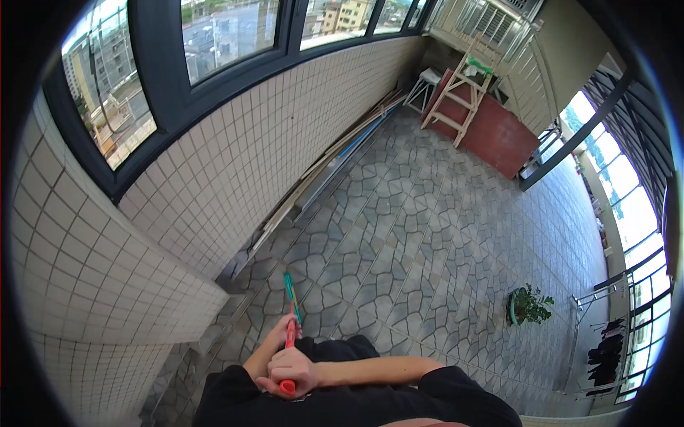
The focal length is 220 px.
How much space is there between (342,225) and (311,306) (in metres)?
0.708

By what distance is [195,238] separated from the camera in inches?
34.44

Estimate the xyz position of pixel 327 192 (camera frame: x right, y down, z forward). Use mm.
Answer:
(-172, -299, 1947)

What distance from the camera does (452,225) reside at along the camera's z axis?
2.093 meters

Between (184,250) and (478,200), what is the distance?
2923 mm

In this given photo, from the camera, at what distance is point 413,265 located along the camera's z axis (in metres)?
1.793

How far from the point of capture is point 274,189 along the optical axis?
4.825ft

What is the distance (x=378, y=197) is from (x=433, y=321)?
121.9cm

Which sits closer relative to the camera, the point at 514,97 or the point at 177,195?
the point at 177,195

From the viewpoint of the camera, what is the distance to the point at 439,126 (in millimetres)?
2828

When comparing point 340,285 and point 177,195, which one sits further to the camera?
point 340,285

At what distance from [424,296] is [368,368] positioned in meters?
1.507

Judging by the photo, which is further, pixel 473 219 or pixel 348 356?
pixel 473 219

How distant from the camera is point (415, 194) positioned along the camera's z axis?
7.124ft

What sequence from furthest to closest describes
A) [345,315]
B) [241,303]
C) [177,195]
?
[345,315] > [241,303] > [177,195]

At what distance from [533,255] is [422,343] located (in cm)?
229.0

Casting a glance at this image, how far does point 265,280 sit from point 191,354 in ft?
2.782

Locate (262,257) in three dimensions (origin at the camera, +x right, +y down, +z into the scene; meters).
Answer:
(-0.627, 0.234, 1.540)

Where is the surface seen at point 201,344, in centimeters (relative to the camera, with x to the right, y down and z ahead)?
(-98.8, 80.3, 108.2)

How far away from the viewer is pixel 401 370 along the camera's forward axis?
0.352 meters

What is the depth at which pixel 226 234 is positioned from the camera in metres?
1.175

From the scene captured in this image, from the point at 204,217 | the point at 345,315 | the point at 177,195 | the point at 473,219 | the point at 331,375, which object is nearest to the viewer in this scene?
the point at 331,375

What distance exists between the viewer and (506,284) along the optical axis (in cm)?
193.6
